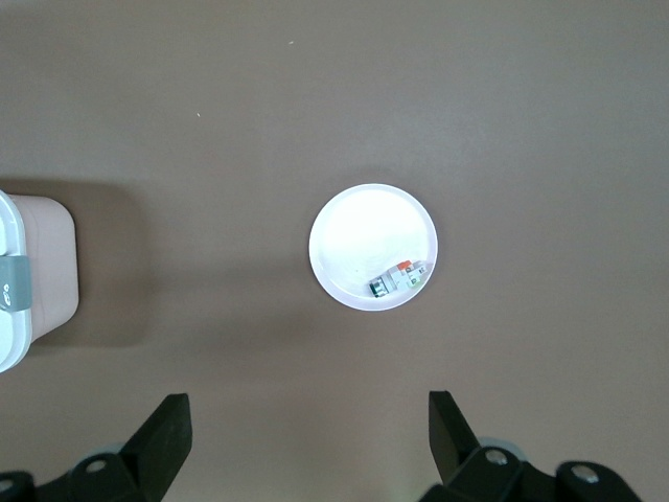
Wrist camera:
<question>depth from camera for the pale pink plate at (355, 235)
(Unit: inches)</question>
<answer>I'd say 22.7 in.</answer>
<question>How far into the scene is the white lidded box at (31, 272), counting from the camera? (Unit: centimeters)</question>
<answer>It's about 49.9 cm away.</answer>
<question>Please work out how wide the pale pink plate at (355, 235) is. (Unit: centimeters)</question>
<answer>Close to 18.1 cm.</answer>
